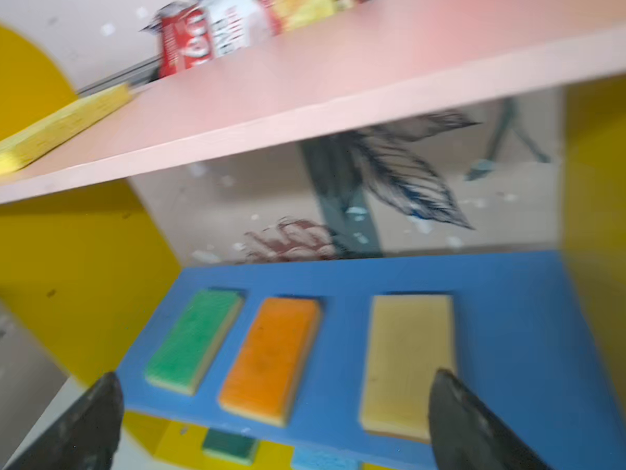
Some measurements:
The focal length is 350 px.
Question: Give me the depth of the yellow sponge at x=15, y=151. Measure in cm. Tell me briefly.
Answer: From where the picture was taken, the yellow sponge at x=15, y=151 is about 24.3 cm away.

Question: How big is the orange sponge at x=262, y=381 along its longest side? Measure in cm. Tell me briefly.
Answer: Along its longest axis, the orange sponge at x=262, y=381 measures 11.9 cm.

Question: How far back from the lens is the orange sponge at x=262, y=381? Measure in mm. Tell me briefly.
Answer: Relative to the camera, the orange sponge at x=262, y=381 sits at a depth of 327 mm.

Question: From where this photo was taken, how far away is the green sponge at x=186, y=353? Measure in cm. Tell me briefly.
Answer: From where the picture was taken, the green sponge at x=186, y=353 is about 39.2 cm away.

